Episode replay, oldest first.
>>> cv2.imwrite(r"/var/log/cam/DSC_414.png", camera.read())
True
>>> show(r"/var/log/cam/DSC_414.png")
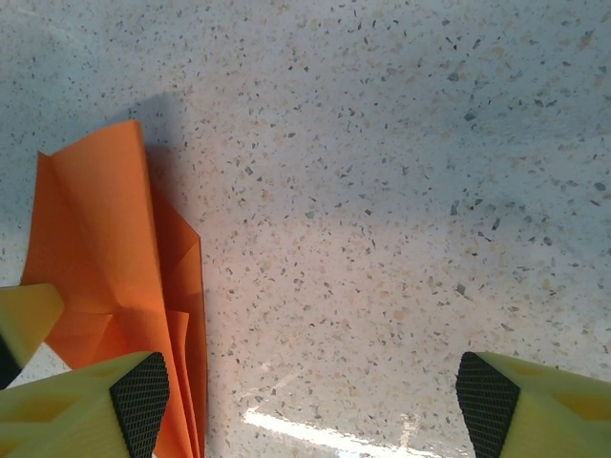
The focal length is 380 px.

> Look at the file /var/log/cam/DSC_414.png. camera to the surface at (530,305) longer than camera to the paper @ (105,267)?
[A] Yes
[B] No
B
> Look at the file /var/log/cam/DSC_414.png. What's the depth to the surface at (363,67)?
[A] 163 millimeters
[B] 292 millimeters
A
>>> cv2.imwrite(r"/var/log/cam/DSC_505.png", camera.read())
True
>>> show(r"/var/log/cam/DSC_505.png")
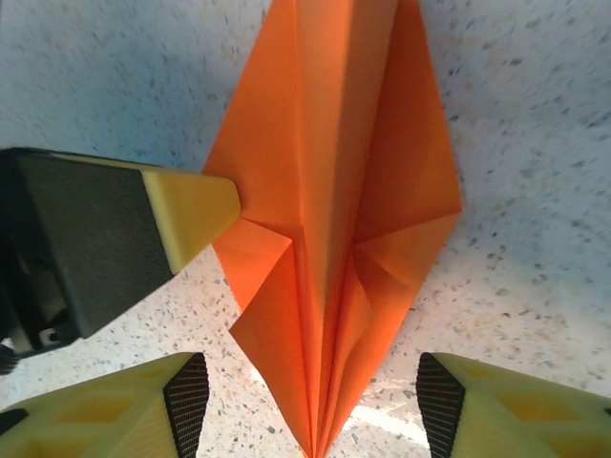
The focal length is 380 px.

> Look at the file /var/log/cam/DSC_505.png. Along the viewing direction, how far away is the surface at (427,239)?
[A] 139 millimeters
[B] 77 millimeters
A
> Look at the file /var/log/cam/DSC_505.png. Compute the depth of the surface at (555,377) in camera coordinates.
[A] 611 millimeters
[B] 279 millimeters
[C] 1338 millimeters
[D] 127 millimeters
D
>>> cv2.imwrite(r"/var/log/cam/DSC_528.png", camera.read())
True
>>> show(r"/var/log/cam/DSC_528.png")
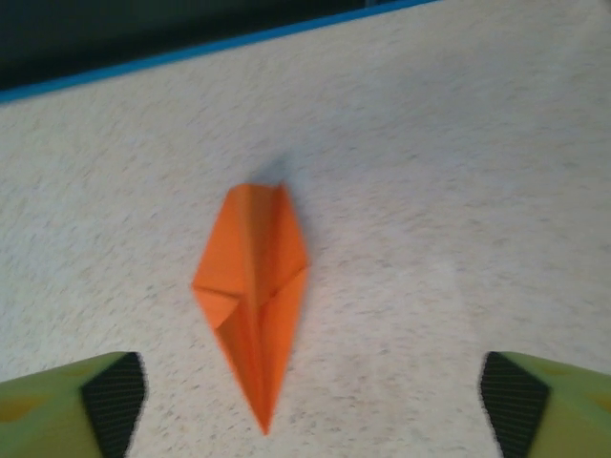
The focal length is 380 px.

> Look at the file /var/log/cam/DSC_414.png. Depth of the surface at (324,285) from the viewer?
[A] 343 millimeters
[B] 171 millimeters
B
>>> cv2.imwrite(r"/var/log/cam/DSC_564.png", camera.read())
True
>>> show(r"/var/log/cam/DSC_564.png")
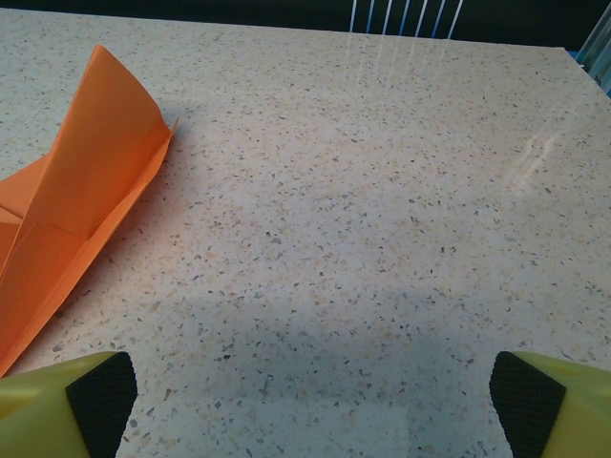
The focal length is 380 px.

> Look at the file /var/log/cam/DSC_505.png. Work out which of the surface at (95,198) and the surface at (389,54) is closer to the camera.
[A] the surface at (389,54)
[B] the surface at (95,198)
B
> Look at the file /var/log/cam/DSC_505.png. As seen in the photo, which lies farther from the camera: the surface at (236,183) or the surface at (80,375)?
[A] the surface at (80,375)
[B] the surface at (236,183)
A
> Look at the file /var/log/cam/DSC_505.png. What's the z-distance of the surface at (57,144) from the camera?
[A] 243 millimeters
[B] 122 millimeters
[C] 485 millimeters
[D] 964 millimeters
A
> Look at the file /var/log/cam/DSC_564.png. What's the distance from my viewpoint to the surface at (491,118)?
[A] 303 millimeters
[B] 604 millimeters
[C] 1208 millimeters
A
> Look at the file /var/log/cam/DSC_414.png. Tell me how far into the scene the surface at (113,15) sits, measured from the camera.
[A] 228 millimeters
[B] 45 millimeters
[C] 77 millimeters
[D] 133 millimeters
A
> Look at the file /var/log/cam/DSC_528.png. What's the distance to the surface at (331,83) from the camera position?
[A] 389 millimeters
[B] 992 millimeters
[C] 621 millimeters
A
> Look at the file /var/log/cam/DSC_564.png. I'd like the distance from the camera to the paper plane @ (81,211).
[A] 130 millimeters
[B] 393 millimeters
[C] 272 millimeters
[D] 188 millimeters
D
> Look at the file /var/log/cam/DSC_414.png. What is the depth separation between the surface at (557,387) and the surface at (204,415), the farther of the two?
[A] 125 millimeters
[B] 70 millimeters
A
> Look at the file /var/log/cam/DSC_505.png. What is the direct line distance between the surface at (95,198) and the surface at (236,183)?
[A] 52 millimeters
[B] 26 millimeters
A
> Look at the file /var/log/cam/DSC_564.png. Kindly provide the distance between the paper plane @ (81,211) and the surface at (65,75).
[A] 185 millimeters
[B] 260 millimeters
A
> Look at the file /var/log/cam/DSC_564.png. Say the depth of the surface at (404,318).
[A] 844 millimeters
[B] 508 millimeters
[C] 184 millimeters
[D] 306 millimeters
C
